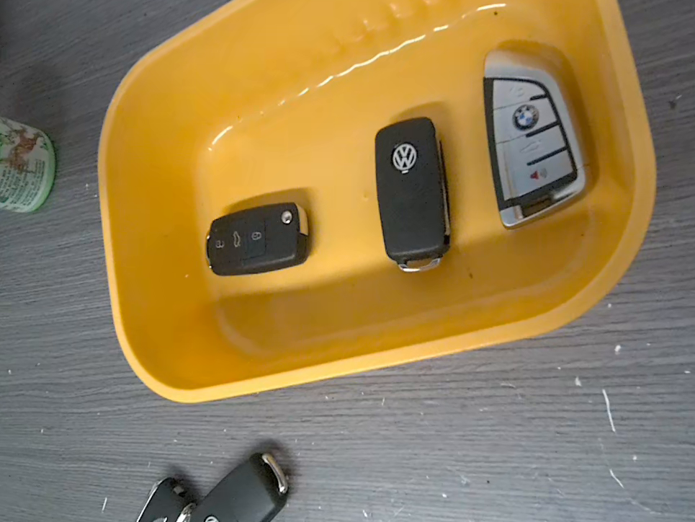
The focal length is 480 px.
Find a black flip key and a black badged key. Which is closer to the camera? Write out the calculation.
Black flip key: at (257, 239), depth ~ 26.5 cm
Black badged key: at (412, 192), depth ~ 23.1 cm
Comparison: 23.1 < 26.5
Closer: black badged key
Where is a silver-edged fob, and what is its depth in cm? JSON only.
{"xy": [534, 139], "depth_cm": 21.1}
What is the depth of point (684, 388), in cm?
19.8
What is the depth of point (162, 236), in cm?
27.0
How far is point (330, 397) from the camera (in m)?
0.270
